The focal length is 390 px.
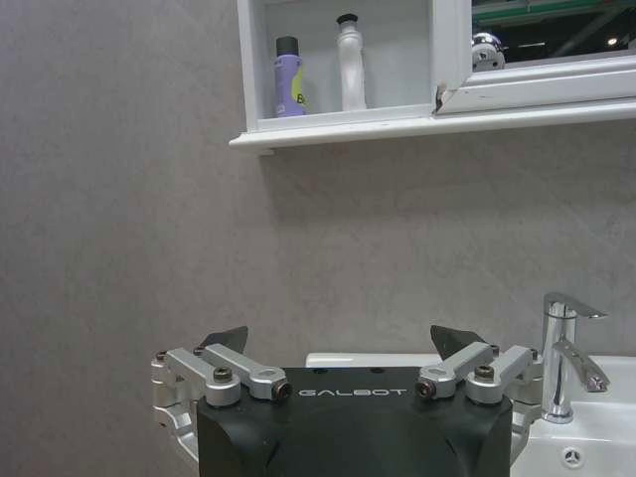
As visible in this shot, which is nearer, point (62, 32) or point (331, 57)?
point (331, 57)

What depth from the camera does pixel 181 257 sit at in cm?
74.8

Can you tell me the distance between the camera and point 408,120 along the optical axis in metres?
0.534

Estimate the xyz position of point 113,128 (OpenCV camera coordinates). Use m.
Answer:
(-0.396, -0.220, 0.740)

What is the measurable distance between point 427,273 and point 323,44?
0.426 meters

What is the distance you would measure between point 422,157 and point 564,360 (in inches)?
14.52

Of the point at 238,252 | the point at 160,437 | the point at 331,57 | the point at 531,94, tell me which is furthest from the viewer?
the point at 160,437

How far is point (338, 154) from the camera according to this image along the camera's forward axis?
66.3cm

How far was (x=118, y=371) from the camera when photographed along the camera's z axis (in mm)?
813

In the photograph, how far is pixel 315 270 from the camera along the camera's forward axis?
2.294ft

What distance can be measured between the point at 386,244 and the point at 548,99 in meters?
0.312

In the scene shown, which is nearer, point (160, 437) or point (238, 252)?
point (238, 252)

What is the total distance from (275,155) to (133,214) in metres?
0.310

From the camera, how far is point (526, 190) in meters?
0.615

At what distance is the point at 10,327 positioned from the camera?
2.766 ft

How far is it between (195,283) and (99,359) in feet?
0.948

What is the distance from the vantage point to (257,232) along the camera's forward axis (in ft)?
2.333

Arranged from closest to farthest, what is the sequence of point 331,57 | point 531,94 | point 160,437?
point 531,94 → point 331,57 → point 160,437

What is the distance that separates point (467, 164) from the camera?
626mm

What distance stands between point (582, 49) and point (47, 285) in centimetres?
104.4

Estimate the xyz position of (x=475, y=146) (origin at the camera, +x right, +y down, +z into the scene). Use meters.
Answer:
(0.248, -0.155, 0.620)

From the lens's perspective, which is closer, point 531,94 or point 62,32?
point 531,94

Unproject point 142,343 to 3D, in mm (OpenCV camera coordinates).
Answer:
(-364, 205, 793)
